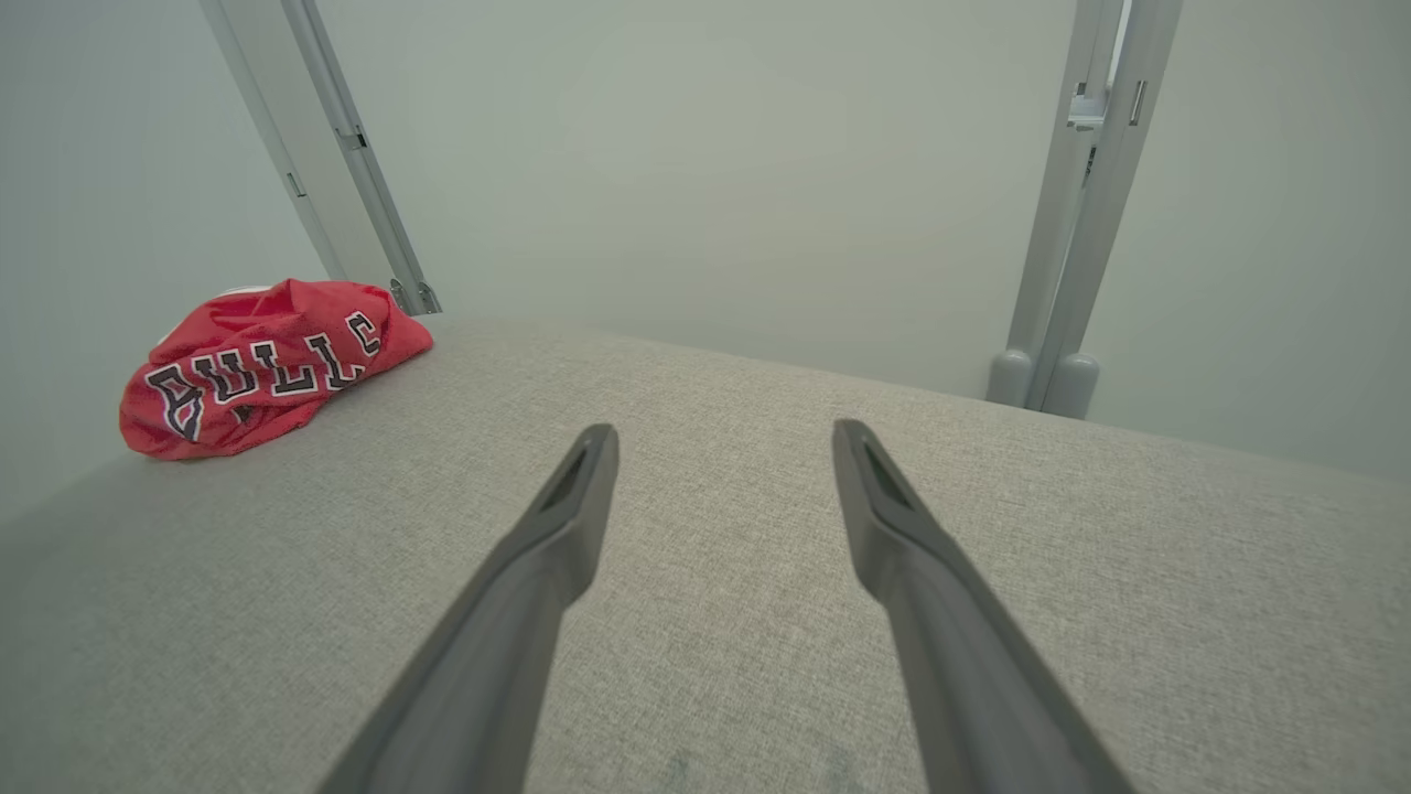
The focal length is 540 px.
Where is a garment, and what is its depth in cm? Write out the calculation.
Location: (266, 368)
Edge pixels: (235, 292), (296, 429)
Size in pixels = √((296 − 235)² + (429 − 292)²) = 150 px
Physical size ≈ 9.8 cm
Distance = focal length × physical size ÷ size in pixels = 540 × 9.8 ÷ 150 = 35.3 cm
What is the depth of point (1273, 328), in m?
0.420
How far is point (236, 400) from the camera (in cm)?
32.5
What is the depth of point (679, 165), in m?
0.595
